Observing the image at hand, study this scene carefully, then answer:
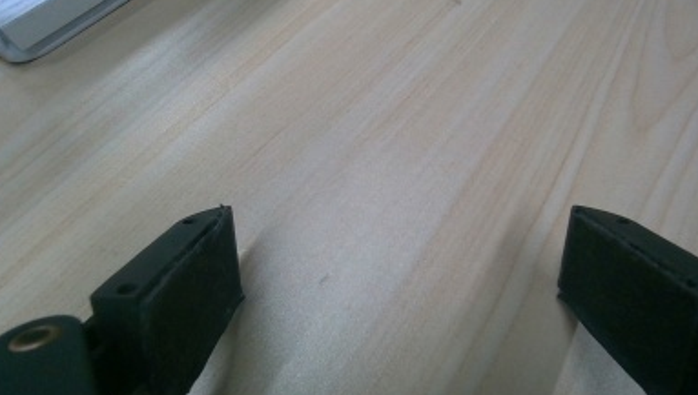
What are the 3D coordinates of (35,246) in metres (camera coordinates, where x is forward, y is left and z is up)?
(0.109, 0.085, -0.013)

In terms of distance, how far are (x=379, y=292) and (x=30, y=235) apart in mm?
97

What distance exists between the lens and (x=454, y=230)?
0.110 metres

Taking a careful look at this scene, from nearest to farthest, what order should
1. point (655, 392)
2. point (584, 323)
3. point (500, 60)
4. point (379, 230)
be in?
1. point (655, 392)
2. point (584, 323)
3. point (379, 230)
4. point (500, 60)

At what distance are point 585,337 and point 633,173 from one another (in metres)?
0.055

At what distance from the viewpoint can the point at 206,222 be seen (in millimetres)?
77

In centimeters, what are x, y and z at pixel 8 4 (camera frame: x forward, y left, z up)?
(13.3, 11.1, 6.3)

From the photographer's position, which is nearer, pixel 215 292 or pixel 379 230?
pixel 215 292

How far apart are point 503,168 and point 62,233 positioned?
0.421 feet

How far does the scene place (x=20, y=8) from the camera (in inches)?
5.21

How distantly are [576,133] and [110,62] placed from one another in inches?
6.33

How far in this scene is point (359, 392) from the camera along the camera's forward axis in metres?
0.091

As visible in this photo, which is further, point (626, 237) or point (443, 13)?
point (443, 13)

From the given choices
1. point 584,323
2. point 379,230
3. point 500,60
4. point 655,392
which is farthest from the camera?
point 500,60

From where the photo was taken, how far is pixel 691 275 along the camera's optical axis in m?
0.060

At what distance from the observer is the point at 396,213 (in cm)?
11.3

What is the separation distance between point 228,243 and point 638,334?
3.13 inches

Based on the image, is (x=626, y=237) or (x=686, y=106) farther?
(x=686, y=106)

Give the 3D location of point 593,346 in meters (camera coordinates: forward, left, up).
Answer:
(0.095, -0.060, -0.037)

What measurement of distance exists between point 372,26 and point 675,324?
0.130 meters

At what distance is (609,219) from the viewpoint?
0.257 ft

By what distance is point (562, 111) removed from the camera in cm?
12.9

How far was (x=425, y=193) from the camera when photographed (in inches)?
4.56
